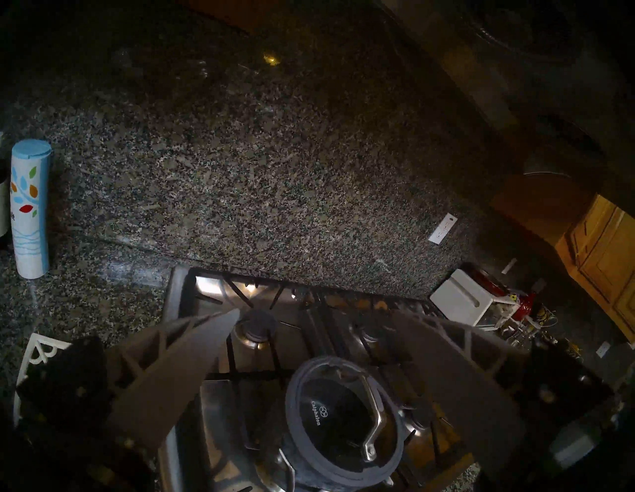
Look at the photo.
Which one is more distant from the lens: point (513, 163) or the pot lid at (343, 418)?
point (513, 163)
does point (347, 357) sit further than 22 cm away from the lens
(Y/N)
Y
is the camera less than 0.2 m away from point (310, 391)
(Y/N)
N
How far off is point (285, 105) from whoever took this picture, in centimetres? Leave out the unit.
42.2
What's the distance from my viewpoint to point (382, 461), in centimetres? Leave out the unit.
21.0
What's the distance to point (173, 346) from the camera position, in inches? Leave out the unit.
2.7
